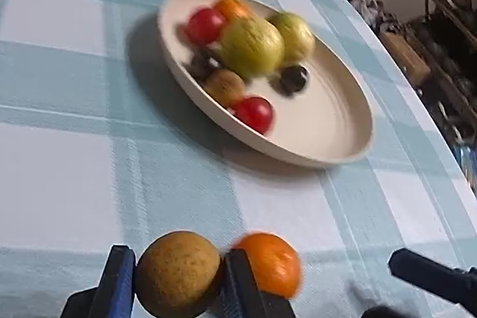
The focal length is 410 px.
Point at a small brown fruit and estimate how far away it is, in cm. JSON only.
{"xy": [176, 275], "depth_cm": 11.6}
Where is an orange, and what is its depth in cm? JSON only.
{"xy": [275, 263], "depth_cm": 18.3}
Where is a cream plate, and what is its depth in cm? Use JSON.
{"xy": [323, 125], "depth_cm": 32.5}
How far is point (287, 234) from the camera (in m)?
0.241
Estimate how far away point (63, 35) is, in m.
0.274
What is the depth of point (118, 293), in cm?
10.3
